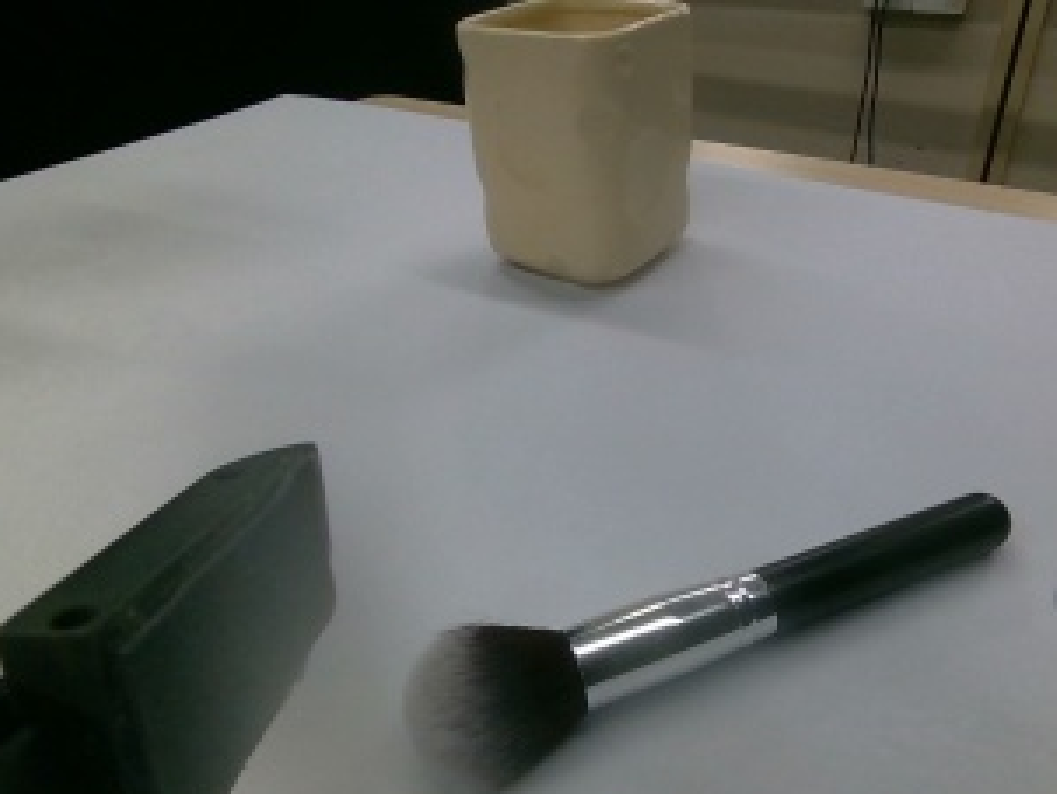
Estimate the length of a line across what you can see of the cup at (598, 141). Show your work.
Real size ≈ 9.6 cm
Opposite edges: (474, 141), (687, 141)
Size in pixels = 687 - 474 = 213 px
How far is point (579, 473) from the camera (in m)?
0.251
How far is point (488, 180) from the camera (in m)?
0.344
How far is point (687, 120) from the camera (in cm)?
34.6
